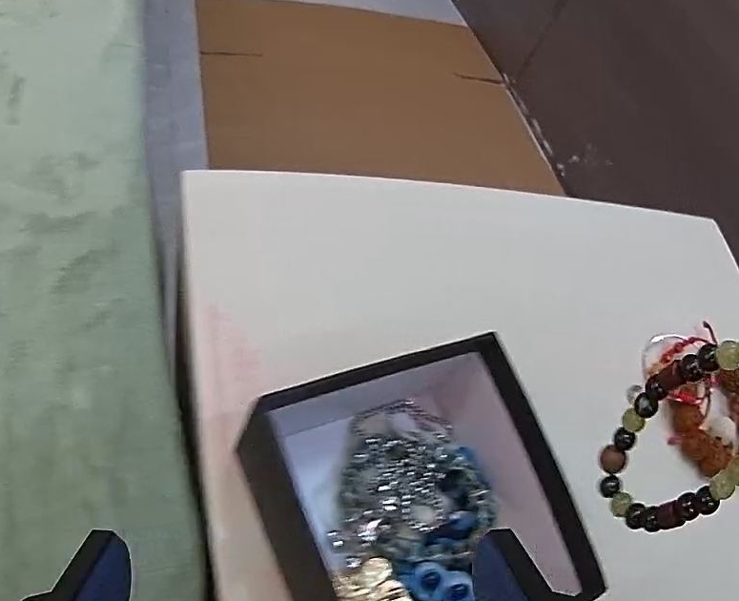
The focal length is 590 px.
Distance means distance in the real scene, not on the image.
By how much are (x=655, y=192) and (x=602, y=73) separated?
0.260 metres

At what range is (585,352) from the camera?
33.0 cm

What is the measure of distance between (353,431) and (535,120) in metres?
1.114

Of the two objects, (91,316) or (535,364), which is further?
(535,364)

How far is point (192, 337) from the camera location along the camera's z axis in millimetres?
255

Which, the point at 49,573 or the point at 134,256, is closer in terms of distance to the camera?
the point at 49,573

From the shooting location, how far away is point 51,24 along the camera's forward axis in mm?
348

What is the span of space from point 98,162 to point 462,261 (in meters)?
0.211

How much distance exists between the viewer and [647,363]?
0.344 meters

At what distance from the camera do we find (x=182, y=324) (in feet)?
0.876

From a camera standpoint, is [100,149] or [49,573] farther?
[100,149]

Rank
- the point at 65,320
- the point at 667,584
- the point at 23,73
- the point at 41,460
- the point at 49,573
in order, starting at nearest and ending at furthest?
the point at 49,573 → the point at 41,460 → the point at 65,320 → the point at 667,584 → the point at 23,73

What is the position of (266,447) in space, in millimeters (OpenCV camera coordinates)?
(-34, 49, 191)

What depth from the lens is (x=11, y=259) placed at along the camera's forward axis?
24.3 centimetres

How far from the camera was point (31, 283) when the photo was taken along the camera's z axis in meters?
0.241

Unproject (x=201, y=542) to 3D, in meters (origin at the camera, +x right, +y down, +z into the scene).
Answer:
(-0.067, 0.097, 0.217)

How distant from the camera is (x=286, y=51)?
1.112 metres

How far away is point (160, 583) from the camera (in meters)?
0.198

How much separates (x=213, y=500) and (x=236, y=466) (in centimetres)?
1.7

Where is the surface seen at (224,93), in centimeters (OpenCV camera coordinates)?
(-24.9, -37.8, 99.3)

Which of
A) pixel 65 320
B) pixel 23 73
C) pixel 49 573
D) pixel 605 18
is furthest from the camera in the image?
pixel 605 18

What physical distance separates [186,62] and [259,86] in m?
0.151

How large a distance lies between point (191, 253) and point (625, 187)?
913 millimetres
